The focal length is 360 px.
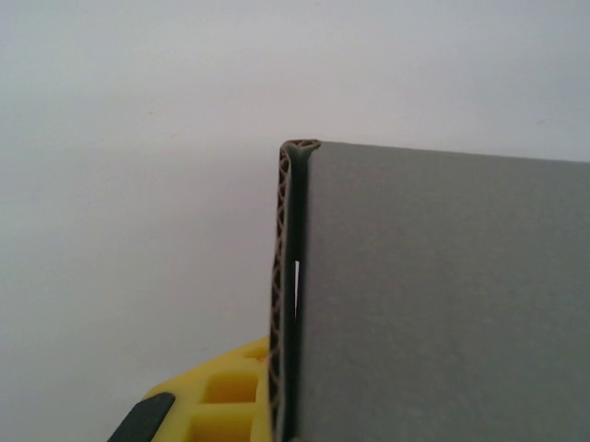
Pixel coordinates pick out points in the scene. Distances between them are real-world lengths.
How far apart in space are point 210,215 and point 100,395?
0.347 feet

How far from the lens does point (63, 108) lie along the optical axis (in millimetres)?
232

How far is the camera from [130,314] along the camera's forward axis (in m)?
0.183

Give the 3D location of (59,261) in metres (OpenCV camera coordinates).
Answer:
(-0.122, 0.022, 0.188)

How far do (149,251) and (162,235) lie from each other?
0.012m

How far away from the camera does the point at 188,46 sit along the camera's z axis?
27.9 cm

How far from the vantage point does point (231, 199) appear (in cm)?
22.5

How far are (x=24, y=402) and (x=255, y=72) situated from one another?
24.8cm

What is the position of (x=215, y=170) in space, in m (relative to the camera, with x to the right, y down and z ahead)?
(-0.049, -0.032, 0.232)

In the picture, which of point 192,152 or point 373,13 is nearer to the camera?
point 192,152

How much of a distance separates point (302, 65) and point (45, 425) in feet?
0.922

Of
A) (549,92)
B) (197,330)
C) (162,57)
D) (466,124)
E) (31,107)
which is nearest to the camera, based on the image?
(197,330)

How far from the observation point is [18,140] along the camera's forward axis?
21.6cm

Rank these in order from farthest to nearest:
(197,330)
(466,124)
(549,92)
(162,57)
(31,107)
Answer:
1. (549,92)
2. (466,124)
3. (162,57)
4. (31,107)
5. (197,330)

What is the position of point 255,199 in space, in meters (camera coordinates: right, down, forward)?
(-0.023, -0.014, 0.228)

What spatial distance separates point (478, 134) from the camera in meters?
0.296

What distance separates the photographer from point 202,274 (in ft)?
0.655

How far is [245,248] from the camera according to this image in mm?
212

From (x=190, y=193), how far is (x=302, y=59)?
15.7 cm

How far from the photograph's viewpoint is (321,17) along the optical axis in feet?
1.081

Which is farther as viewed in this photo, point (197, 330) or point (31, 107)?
point (31, 107)

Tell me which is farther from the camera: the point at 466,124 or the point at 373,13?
the point at 373,13

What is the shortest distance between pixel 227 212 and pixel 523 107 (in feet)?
0.943
